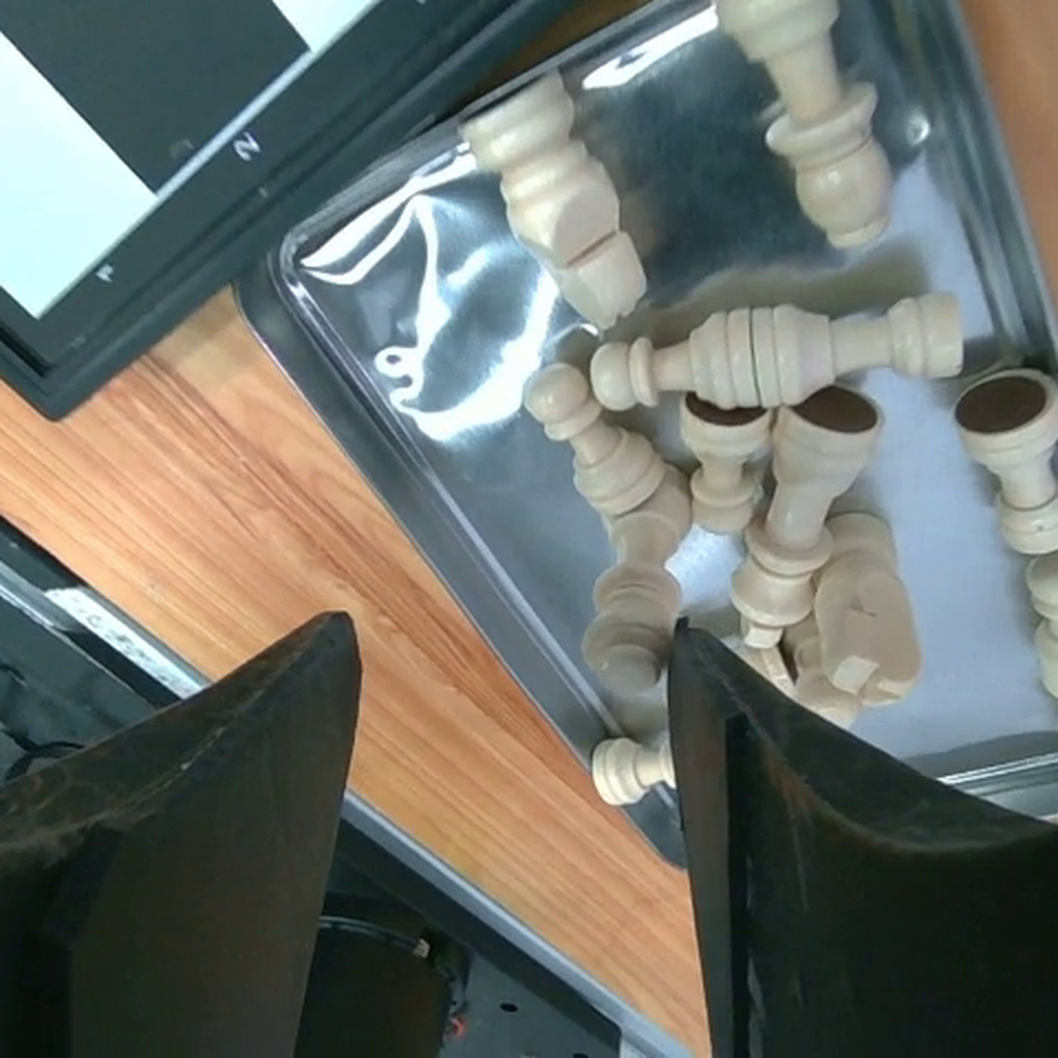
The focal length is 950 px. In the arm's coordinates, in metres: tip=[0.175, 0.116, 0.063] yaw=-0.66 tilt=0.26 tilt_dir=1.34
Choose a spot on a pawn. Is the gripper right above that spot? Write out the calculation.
Pawn: pixel (1012, 417)
Going straight down, the gripper lands at: (546, 464)
Error right in the picture ≈ 0.079 m
Error up in the picture ≈ 0.024 m
Picture right, in the arm's axes = (cos(yaw), sin(yaw)) = (cos(-0.66), sin(-0.66)) = (0.790, -0.613)
Picture up, in the arm's axes = (-sin(yaw), cos(yaw)) = (0.613, 0.790)
Move = error right × picture right + error up × picture up = 0.079 × (0.790, -0.613) + 0.024 × (0.613, 0.790) = (0.077, -0.029) m
New position = tip + move = (0.175, 0.116) + (0.077, -0.029) = (0.252, 0.087) m
Distance to move = √(0.077² + (-0.029)²) = 0.082 m
Lined up (within 0.02 m)? 0.082 ≥ 0.02, so no
